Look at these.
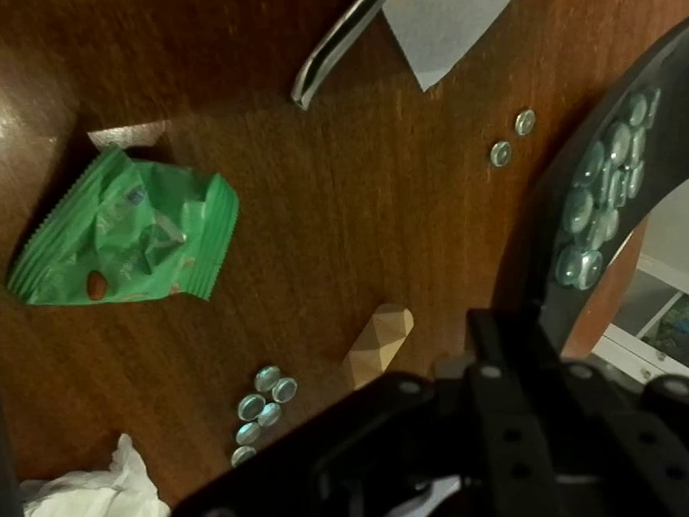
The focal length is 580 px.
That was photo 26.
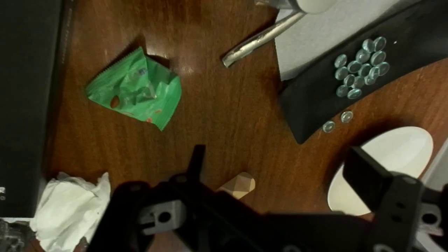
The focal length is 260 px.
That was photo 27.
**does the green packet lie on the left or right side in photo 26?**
left

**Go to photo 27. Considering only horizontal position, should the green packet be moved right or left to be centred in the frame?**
right

